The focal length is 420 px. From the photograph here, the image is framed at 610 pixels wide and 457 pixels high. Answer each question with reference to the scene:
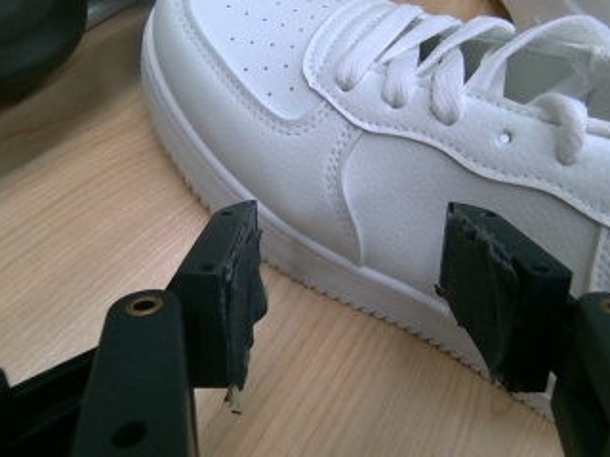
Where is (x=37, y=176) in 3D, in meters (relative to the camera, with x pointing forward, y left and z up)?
(0.162, 0.105, 0.020)

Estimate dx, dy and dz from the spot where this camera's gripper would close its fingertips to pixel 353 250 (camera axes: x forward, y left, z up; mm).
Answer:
(28, -5, -5)

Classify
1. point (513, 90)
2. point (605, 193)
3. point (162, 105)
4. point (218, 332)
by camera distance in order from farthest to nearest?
point (162, 105)
point (513, 90)
point (605, 193)
point (218, 332)

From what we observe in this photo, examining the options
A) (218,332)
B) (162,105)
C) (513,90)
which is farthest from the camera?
(162,105)

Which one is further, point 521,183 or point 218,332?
point 521,183

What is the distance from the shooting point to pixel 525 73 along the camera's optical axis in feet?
0.427

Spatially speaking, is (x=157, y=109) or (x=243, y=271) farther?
(x=157, y=109)

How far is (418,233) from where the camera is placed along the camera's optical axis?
0.131 metres

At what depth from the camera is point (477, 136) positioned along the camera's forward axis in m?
0.115

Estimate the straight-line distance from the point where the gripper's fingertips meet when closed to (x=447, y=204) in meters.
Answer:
0.035

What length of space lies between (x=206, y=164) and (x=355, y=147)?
0.057 metres

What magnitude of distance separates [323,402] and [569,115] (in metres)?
0.120

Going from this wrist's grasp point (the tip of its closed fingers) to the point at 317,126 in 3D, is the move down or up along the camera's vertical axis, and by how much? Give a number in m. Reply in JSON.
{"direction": "up", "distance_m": 0.034}

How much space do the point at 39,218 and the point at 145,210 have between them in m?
0.038

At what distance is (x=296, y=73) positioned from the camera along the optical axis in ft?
0.446

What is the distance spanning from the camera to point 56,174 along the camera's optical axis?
0.164 m

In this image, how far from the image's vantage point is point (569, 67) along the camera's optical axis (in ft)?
0.415

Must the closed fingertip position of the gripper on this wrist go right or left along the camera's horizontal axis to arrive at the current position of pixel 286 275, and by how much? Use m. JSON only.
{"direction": "left", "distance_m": 0.019}

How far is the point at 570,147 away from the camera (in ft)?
0.336

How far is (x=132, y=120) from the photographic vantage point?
18.2 cm

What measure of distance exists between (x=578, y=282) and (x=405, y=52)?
0.085 metres

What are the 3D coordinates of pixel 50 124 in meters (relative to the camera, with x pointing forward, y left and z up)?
(0.172, 0.106, 0.043)

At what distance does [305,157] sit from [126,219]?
0.078m

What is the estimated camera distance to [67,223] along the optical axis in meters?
0.157

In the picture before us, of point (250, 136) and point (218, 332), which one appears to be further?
point (250, 136)

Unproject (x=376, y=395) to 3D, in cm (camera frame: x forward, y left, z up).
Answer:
(15.6, -2.7, -6.3)

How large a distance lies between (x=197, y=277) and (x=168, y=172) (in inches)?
4.48
